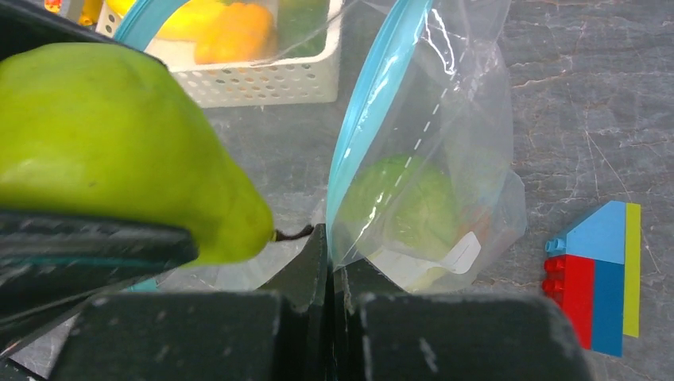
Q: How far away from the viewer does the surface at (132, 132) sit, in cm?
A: 9 cm
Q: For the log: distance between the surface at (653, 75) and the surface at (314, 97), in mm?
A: 315 mm
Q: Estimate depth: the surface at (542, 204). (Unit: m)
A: 0.30 m
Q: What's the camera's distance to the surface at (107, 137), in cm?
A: 8 cm
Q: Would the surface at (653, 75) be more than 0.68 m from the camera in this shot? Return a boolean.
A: False
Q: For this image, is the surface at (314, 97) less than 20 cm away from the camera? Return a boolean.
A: False
